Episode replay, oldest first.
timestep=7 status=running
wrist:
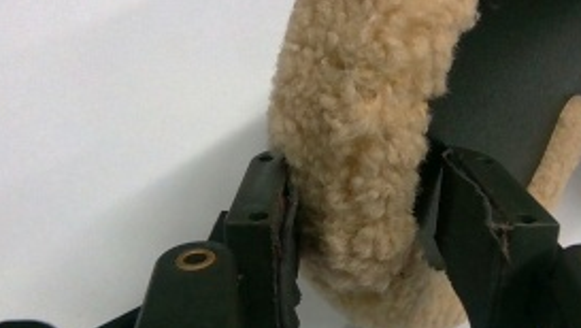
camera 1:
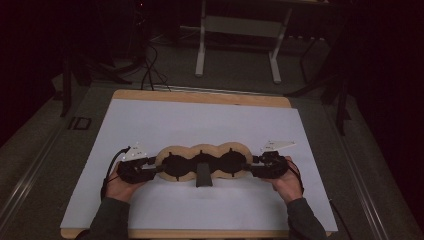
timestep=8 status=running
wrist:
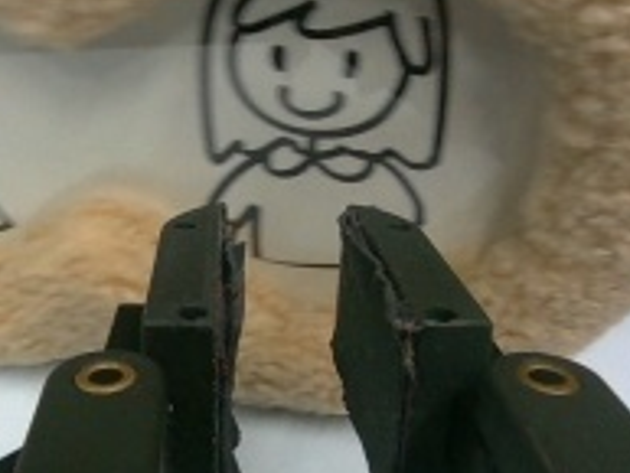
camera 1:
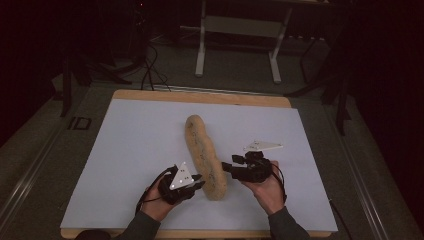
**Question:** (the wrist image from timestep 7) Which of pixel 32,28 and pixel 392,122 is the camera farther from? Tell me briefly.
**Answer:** Probably pixel 32,28.

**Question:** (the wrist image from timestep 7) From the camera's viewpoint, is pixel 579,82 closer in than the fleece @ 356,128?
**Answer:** No

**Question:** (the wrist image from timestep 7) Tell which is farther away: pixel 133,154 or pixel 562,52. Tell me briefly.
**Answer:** pixel 133,154

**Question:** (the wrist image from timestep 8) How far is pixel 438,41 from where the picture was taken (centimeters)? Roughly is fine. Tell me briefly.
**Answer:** 12 centimetres or so.

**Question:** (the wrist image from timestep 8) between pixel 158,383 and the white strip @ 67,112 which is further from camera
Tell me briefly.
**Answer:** The white strip @ 67,112 is more distant.

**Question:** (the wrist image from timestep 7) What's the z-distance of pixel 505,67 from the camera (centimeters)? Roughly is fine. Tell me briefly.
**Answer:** It's roughly 10 centimetres from the lens.

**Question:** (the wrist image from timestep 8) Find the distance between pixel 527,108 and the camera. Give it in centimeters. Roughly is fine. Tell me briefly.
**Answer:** It's about 12 centimetres away.

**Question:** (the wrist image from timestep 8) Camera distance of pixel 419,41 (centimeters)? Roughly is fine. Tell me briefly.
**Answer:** It's roughly 12 centimetres from the lens.

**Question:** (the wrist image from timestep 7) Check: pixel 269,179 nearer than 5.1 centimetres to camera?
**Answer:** No

